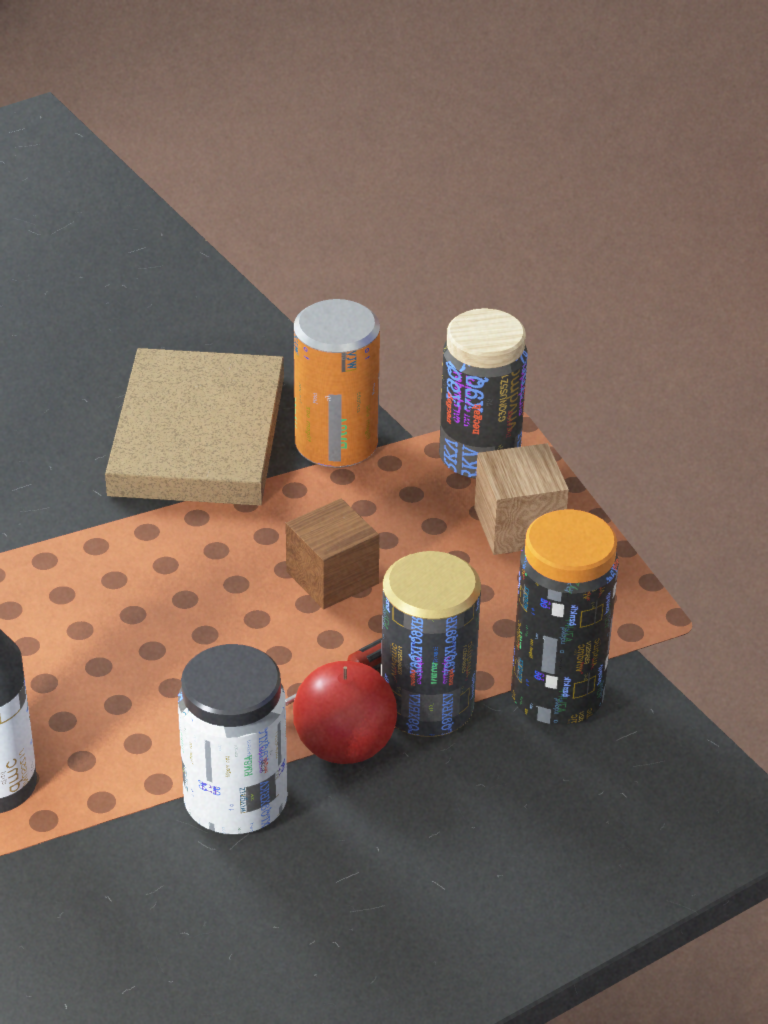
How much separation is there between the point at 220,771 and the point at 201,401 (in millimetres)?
440

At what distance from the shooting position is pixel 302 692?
5.162 feet

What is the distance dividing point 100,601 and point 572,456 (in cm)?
145.3

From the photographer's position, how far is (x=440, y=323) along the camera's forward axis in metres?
3.303

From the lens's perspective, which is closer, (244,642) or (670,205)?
(244,642)

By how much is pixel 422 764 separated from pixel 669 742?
174mm

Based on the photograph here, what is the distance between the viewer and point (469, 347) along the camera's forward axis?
5.728 ft

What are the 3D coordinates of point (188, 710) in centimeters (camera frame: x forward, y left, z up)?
(149.1, 12.6, -12.7)

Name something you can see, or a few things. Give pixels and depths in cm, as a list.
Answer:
- can [336,382]: 177.1 cm
- block [516,493]: 172.8 cm

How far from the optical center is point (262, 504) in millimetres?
1799

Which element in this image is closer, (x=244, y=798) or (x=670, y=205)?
(x=244, y=798)

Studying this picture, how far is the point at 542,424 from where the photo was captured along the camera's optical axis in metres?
3.136

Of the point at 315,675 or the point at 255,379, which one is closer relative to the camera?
the point at 315,675

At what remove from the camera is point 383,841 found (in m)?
1.546

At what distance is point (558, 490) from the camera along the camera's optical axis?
1732mm

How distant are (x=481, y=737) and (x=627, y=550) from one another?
8.95 inches

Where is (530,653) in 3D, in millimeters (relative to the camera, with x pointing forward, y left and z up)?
(1587, -100, -97)

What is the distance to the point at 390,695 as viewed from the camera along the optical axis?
157.7cm
